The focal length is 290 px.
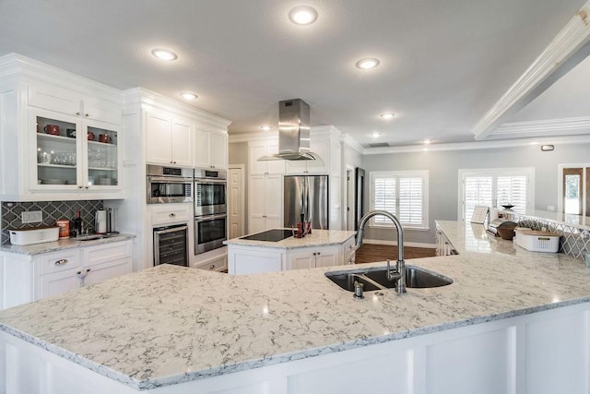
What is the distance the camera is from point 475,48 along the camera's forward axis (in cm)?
215

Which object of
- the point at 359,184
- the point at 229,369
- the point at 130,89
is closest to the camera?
the point at 229,369

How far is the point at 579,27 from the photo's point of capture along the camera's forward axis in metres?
1.76

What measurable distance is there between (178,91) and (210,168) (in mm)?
1154

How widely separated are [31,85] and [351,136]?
456cm

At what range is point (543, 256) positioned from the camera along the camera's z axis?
2129 mm

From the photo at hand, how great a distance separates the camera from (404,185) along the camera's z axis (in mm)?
6938

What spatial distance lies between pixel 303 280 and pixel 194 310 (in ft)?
1.91

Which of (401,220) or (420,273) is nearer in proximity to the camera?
(420,273)

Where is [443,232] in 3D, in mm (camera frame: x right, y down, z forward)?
(1815, 438, 3482)

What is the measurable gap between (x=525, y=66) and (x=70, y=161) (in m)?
4.19

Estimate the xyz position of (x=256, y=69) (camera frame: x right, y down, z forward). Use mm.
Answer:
(-338, -1125, 2527)

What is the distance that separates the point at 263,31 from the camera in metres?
1.93

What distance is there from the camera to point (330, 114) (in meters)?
3.99

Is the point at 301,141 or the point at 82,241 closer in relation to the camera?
the point at 82,241

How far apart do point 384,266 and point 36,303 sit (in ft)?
5.77

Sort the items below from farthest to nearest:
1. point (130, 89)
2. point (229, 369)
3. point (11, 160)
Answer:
1. point (130, 89)
2. point (11, 160)
3. point (229, 369)

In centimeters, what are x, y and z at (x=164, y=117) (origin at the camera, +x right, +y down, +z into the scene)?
(-151, -92, 330)

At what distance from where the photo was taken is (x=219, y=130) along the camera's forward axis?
4191 millimetres

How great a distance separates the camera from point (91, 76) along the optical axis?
2678 millimetres

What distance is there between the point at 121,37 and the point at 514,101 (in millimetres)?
3652

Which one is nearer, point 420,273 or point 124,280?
point 124,280

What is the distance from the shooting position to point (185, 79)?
2.76 metres
